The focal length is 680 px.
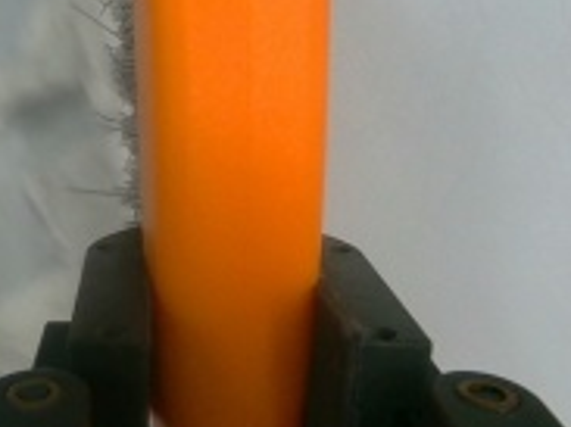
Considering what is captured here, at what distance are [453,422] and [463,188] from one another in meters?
0.15

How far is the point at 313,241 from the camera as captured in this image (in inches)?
3.49

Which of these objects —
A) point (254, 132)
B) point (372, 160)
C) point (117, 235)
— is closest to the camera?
point (254, 132)

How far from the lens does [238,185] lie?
0.08 metres

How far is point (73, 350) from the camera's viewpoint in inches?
2.83

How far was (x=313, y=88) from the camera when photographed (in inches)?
3.33

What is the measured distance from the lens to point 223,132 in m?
0.08

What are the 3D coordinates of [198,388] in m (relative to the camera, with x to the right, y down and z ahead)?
(-0.011, 0.023, 0.087)

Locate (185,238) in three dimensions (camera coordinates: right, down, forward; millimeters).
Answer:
(-12, 3, 84)

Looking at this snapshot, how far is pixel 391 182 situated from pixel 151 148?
0.14m

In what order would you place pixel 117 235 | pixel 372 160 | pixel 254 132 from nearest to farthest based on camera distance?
pixel 254 132 < pixel 117 235 < pixel 372 160

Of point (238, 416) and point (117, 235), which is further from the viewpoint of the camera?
point (117, 235)

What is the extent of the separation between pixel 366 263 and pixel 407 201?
0.12 m

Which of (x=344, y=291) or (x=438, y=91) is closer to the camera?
(x=344, y=291)

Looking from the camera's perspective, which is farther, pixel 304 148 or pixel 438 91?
pixel 438 91

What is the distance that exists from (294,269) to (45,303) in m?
0.12

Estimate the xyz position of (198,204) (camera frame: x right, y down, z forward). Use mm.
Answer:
(-11, -1, 83)

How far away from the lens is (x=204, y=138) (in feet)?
0.27

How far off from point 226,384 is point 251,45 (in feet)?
0.14

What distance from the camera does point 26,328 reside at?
7.08 inches

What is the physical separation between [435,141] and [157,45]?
0.15 metres

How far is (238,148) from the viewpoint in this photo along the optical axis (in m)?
0.08

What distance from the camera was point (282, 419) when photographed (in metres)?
0.09
